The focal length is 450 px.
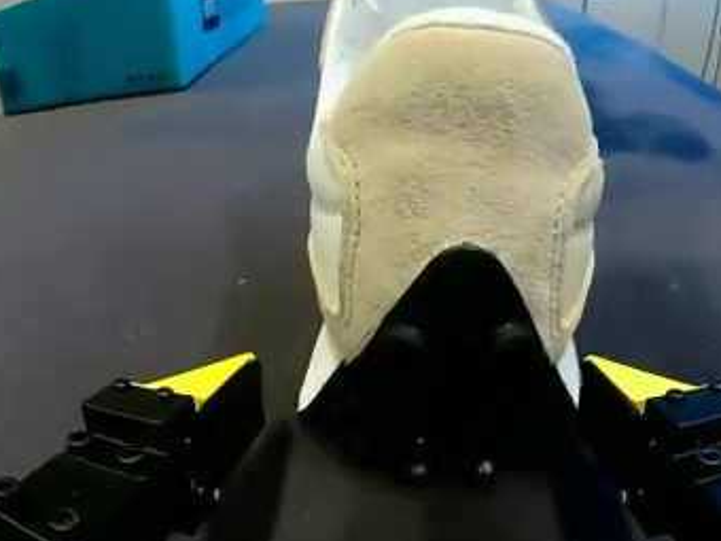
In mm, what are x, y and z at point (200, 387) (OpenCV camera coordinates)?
(-35, 26, 92)

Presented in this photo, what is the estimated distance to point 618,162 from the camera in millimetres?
264

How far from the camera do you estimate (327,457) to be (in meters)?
0.14

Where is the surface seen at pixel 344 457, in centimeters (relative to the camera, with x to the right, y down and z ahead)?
(-0.7, 6.0, 13.6)

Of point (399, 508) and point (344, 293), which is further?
point (399, 508)

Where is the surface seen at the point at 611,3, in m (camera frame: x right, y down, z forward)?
(1.194, -1.260, 1.622)

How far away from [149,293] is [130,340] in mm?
28

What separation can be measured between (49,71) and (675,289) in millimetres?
613

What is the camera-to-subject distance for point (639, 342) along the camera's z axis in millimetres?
155

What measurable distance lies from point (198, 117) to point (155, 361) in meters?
0.26

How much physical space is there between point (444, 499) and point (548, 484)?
3.2 centimetres

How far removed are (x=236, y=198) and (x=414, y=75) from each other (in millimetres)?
199

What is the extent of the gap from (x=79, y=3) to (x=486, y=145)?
49.1 centimetres

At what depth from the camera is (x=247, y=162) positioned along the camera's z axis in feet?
0.94

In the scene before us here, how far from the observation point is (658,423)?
0.204 ft

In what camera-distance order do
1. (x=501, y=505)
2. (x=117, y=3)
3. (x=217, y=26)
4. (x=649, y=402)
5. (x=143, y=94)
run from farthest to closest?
(x=217, y=26) → (x=143, y=94) → (x=117, y=3) → (x=501, y=505) → (x=649, y=402)

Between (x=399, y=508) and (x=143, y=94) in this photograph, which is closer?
(x=399, y=508)

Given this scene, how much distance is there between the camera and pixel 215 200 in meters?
0.25

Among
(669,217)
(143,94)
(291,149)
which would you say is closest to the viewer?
(669,217)

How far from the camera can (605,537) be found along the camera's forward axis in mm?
102

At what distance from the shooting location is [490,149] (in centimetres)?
7.7

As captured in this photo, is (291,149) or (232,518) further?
(291,149)

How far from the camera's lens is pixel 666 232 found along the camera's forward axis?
204mm
